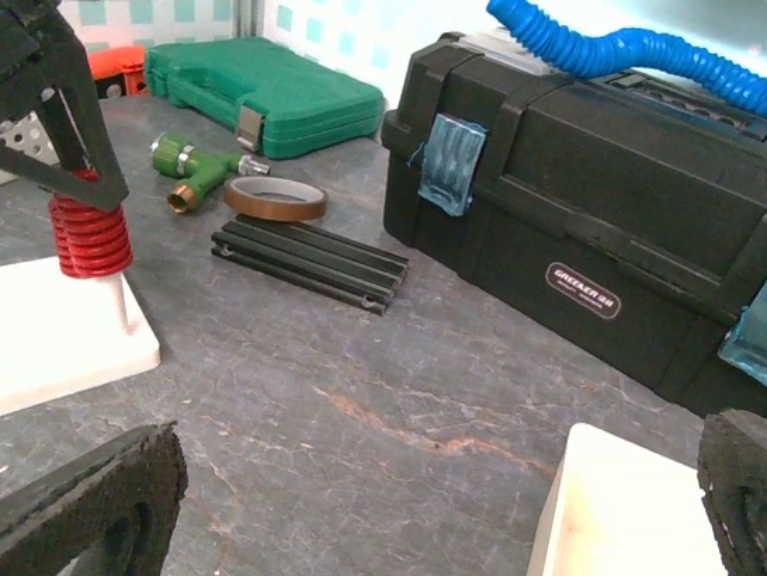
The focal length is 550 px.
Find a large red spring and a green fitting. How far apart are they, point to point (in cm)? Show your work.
Large red spring: at (92, 236), depth ≈ 27.7 cm
Green fitting: at (201, 170), depth ≈ 50.5 cm
Gap in the image plane ≈ 7.9 cm
Depth gap = 50.5 - 27.7 = 22.8 cm
Distance = sqrt(gap in the image plane^2 + depth gap^2) = sqrt(7.9^2 + 22.8^2) = 24.1 cm
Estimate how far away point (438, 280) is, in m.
0.48
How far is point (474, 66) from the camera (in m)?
0.41
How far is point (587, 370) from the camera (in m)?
0.42
